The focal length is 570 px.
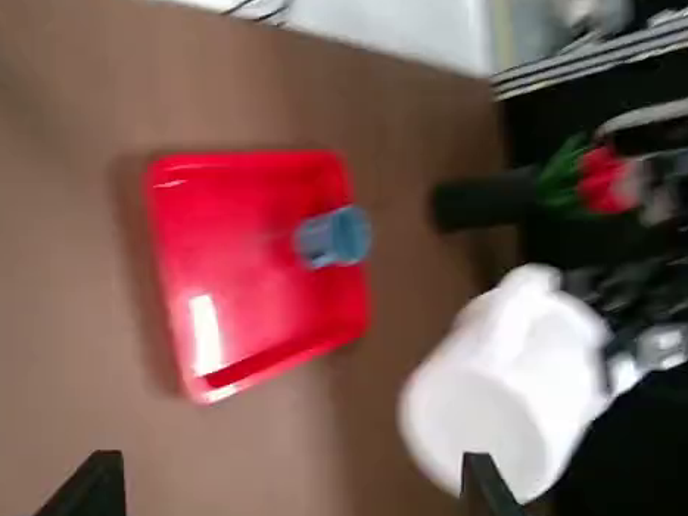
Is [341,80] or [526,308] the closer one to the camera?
[526,308]

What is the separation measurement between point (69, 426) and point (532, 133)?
1.186 meters

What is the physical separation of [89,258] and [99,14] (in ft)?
0.810

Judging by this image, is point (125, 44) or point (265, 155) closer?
point (125, 44)

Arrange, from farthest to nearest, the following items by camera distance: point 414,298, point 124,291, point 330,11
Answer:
point 414,298
point 330,11
point 124,291

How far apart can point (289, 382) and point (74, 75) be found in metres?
0.429

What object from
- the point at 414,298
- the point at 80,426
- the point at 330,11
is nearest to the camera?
the point at 80,426

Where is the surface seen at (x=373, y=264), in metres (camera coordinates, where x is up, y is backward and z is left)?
(-0.011, -0.908, -0.046)

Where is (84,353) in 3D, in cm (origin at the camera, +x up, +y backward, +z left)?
(-8.8, -51.9, 24.1)

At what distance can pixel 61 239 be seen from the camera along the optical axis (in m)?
0.513

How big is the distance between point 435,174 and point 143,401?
0.720 m

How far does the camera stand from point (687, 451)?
1203 millimetres

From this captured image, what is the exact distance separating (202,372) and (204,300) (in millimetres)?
80

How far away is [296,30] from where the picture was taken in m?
0.814

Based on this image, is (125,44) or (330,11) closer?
(125,44)

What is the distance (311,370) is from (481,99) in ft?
2.685

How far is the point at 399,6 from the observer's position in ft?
3.457

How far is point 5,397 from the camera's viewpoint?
0.461 metres

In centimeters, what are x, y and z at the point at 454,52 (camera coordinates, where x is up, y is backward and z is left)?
(43.2, -122.0, -23.2)

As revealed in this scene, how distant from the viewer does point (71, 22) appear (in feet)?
1.781

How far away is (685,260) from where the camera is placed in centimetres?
39.4

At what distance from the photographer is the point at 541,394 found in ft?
1.168

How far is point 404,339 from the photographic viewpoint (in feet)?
3.147
